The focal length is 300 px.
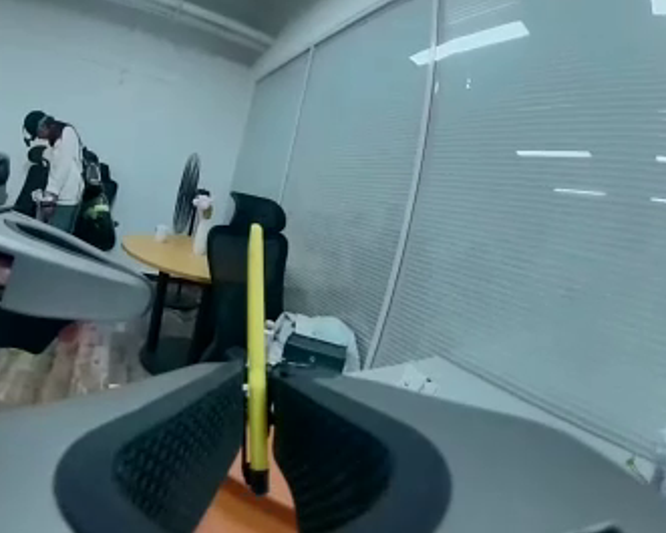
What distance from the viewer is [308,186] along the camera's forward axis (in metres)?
1.855

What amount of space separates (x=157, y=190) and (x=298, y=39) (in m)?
1.972

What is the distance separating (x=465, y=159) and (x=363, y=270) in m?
0.657

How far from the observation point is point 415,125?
4.133ft

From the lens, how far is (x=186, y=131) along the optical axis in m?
2.600

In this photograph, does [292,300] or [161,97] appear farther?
[161,97]

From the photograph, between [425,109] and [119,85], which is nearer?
[425,109]

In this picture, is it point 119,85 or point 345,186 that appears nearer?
point 345,186

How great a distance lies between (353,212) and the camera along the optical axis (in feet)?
5.047

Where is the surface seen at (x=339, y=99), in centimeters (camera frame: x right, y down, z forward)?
(7.3, -100.0, 168.0)

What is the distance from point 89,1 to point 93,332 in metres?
3.212

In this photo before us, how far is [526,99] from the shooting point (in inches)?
35.02

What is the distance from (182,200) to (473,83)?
2.502 meters

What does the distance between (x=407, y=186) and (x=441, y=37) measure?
696 mm

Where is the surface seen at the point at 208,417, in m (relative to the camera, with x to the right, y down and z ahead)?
(-0.034, 0.045, 0.080)

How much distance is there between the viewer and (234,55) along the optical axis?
8.781 feet

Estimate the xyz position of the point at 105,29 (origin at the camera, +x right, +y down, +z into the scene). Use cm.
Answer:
(-213.4, -231.2, 182.9)

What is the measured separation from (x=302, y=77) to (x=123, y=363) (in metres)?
2.363

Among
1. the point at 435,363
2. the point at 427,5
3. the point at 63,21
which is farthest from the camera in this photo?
the point at 63,21

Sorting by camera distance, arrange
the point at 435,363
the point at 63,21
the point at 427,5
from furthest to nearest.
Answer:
the point at 63,21
the point at 427,5
the point at 435,363

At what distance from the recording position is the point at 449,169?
113.2 centimetres

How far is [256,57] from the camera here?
9.179 ft

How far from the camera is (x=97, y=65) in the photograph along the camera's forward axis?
6.256 ft
